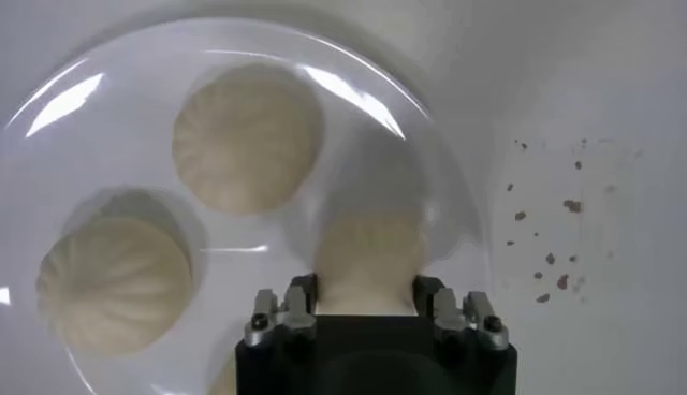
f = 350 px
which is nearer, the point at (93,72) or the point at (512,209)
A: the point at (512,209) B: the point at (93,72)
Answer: B
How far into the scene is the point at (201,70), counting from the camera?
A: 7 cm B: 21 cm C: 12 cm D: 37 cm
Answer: B
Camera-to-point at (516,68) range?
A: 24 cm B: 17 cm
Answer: A
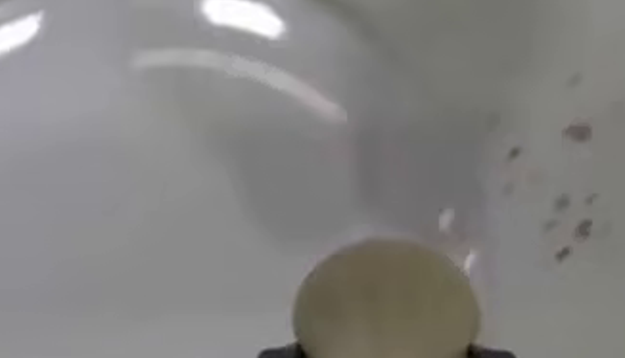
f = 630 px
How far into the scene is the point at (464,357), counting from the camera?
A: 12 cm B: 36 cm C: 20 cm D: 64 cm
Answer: C
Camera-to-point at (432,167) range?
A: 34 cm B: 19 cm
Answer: A
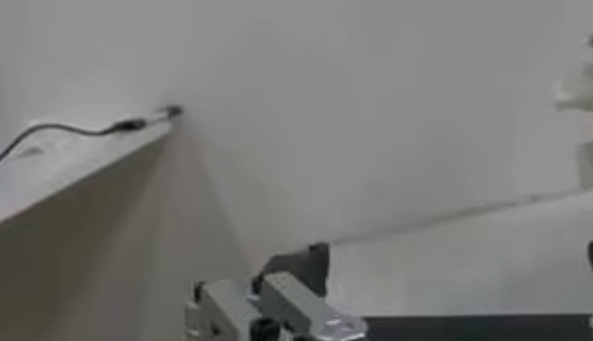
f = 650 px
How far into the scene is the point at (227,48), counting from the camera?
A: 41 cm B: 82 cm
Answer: B
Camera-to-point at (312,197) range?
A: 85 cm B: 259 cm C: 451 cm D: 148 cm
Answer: A
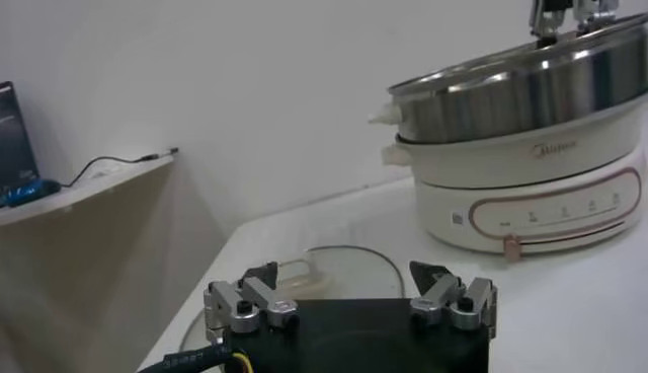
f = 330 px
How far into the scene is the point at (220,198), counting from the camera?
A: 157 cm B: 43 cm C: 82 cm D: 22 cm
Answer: C
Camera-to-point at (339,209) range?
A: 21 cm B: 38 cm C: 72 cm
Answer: C
